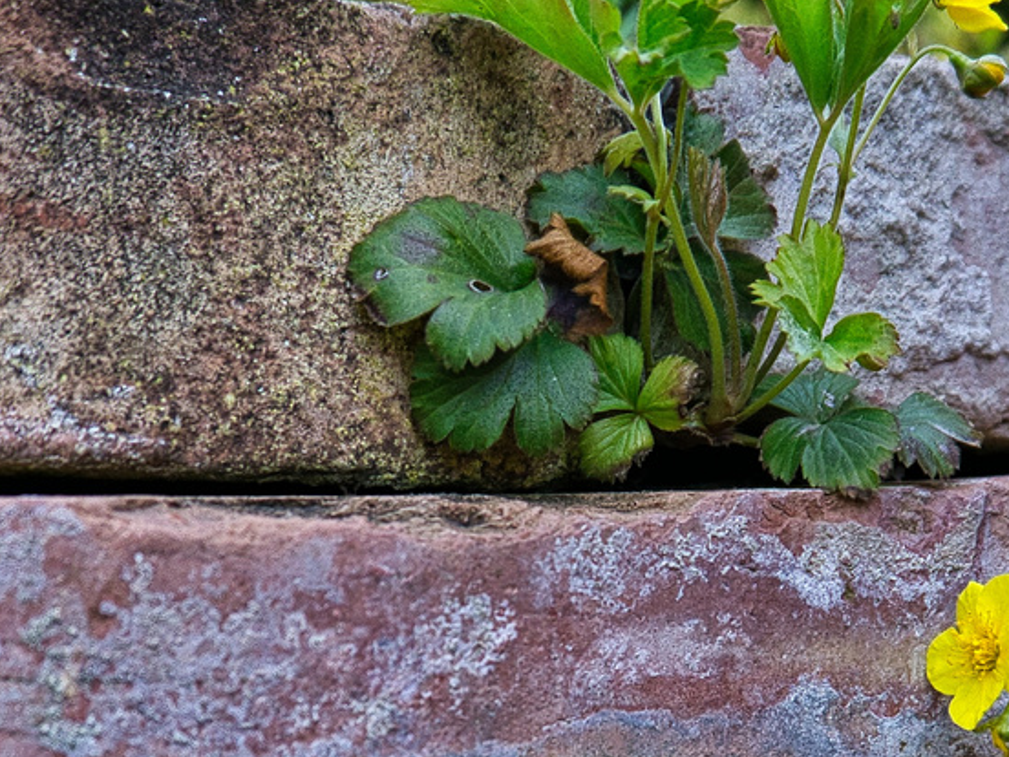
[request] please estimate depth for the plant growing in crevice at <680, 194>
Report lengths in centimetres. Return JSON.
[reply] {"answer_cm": 31.6}
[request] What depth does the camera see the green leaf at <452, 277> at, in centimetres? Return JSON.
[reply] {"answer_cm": 30.7}
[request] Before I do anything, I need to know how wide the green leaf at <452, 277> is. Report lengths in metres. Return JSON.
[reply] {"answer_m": 0.029}
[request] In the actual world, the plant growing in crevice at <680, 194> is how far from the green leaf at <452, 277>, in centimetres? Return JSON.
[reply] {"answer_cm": 3.9}
